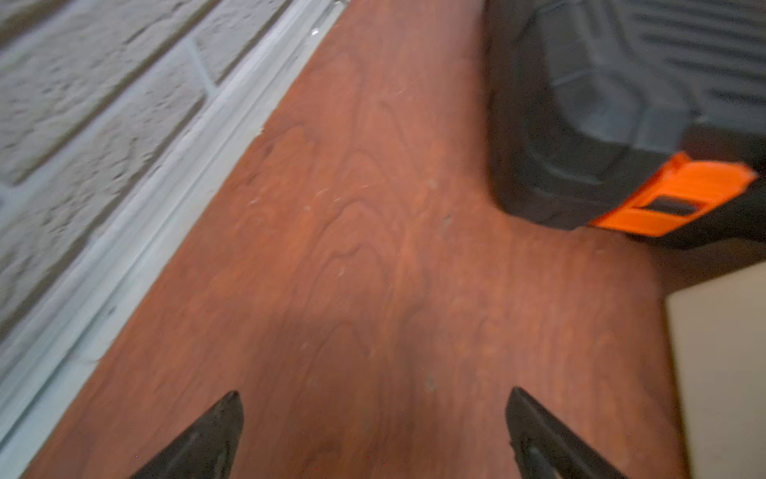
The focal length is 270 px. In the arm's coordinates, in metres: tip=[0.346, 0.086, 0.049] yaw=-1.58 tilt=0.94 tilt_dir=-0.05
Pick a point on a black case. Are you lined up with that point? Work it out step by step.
Black case: at (601, 103)
Where the gripper would land if lowered vertically: (374, 394)
Offset right in the image: about 0.090 m
Offset up in the image: about 0.101 m
Image right, in the arm's axes = (cos(yaw), sin(yaw)) = (cos(-1.58), sin(-1.58)) = (-0.009, -1.000)
Image up, in the arm's axes = (-sin(yaw), cos(yaw)) = (1.000, -0.009)
Move = offset right * image right + offset up * image up = 0.090 * (-0.009, -1.000) + 0.101 * (1.000, -0.009) = (0.100, -0.091) m
Target = tip + move = (0.346, 0.086) + (0.100, -0.091) = (0.446, -0.005) m
Distance to move = sqrt(0.100^2 + (-0.091)^2) = 0.135 m
Lined up (within 0.02 m)? 0.135 >= 0.02, so no
